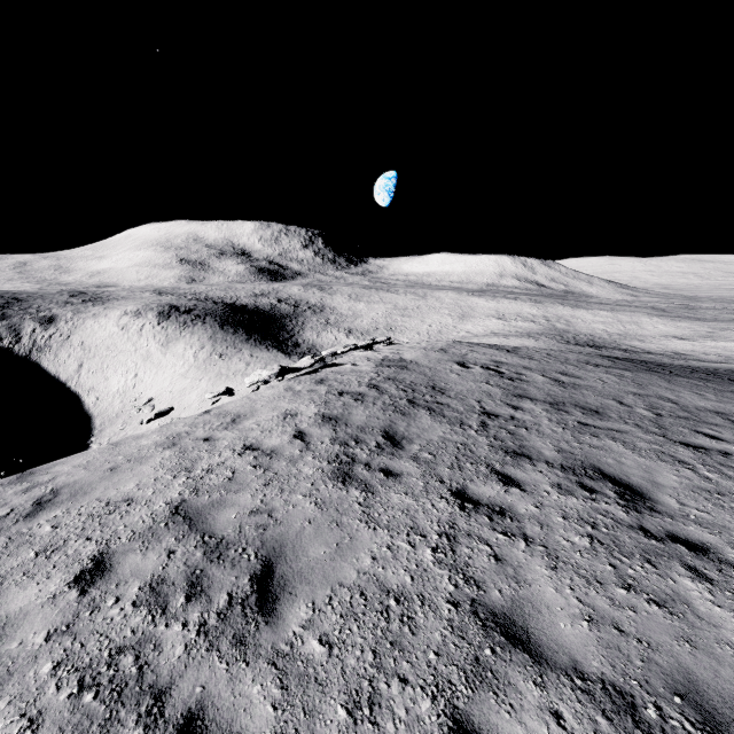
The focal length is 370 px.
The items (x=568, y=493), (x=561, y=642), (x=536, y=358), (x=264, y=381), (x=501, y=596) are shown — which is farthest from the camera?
(x=536, y=358)

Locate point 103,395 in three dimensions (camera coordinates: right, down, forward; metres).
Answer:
(-42.02, 4.49, 58.59)

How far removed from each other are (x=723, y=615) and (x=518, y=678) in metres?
2.45

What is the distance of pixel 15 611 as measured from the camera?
3545 millimetres

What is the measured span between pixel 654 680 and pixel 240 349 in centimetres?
6934

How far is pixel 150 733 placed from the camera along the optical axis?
2.65 metres

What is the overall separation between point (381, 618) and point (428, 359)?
41.5 feet

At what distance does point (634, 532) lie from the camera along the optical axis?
16.3ft

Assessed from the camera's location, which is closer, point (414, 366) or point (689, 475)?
point (689, 475)

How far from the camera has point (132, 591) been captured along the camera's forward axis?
382 centimetres

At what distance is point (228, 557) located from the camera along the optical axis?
431cm

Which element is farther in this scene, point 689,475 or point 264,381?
point 264,381

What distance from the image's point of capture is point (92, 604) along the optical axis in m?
3.65

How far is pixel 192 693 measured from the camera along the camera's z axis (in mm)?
2908

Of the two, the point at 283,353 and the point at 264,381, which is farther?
the point at 283,353

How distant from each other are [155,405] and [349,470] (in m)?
58.6

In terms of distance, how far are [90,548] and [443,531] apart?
436 cm

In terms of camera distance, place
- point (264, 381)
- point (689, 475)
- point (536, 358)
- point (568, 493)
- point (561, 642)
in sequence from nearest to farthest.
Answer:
point (561, 642) < point (568, 493) < point (689, 475) < point (264, 381) < point (536, 358)

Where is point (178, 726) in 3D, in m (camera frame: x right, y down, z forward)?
(-1.38, 2.64, 2.69)

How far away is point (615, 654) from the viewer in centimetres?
331

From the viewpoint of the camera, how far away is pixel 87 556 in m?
4.27

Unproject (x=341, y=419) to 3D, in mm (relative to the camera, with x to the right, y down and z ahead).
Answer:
(-610, 1233, 8672)

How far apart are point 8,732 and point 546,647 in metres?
4.27
